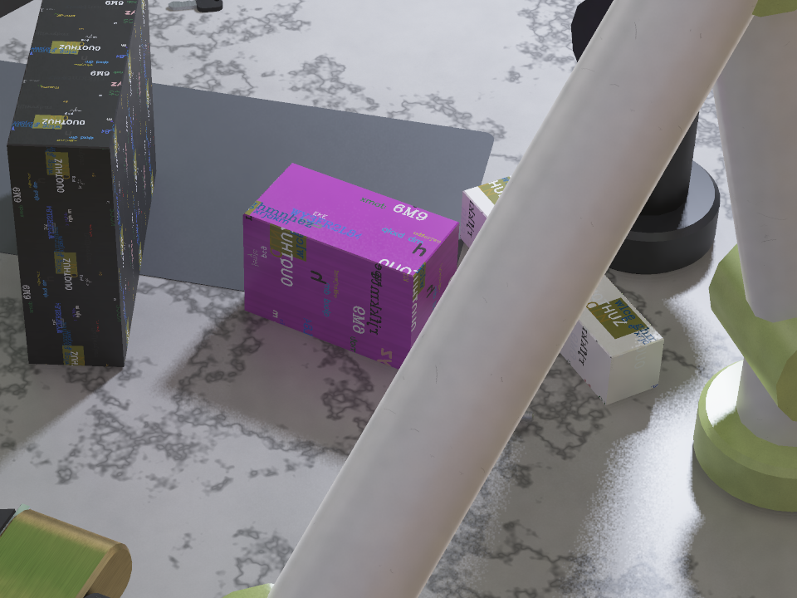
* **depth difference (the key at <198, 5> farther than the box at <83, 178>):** 0.4 m
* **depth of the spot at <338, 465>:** 1.4 m
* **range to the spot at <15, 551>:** 1.2 m
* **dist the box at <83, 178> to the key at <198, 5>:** 0.4 m
